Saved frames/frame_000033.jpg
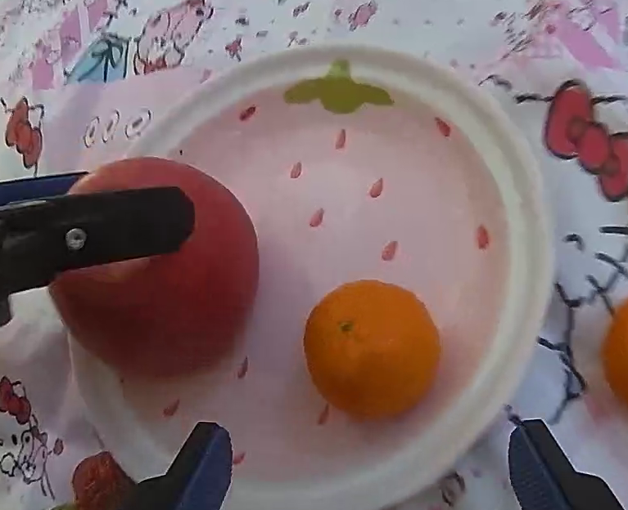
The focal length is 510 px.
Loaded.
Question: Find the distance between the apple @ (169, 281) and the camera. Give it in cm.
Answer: 15.9

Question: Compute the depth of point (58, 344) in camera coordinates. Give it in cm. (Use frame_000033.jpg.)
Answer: 21.7

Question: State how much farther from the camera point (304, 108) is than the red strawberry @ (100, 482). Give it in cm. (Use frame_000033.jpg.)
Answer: 6.1

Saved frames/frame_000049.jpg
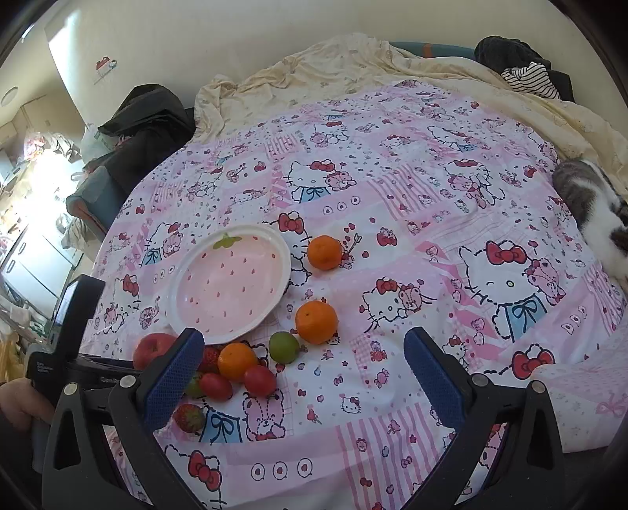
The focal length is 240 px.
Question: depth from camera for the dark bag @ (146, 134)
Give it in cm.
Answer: 83.2

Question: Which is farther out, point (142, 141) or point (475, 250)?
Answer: point (142, 141)

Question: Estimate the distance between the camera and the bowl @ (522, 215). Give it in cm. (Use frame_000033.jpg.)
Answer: 15.9

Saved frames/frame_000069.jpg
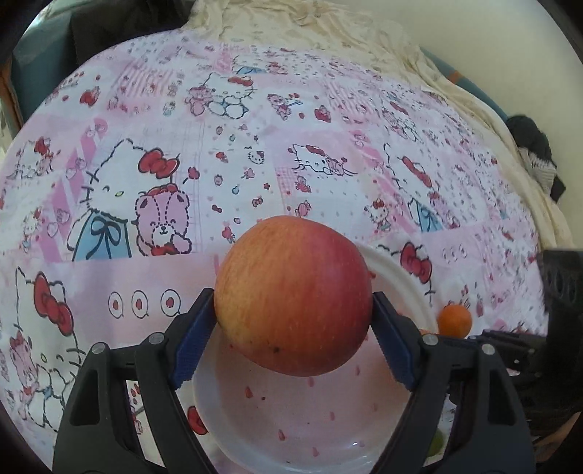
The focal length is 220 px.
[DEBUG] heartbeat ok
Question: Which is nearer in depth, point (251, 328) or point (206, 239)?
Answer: point (251, 328)

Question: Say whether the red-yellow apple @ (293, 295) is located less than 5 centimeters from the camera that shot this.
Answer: no

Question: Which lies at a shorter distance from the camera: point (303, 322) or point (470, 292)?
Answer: point (303, 322)

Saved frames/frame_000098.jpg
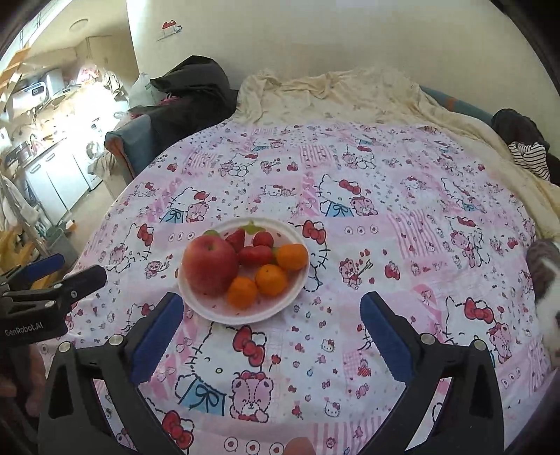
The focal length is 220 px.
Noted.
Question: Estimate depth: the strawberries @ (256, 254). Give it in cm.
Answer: 29.9

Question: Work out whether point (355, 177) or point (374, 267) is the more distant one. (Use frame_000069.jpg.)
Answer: point (355, 177)

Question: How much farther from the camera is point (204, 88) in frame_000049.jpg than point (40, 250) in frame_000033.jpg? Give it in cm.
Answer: 98.3

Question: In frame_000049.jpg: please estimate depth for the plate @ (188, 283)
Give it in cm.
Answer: 35.1

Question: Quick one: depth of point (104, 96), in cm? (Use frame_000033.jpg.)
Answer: 27.8

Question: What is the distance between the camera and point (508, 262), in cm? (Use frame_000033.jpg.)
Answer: 15.9

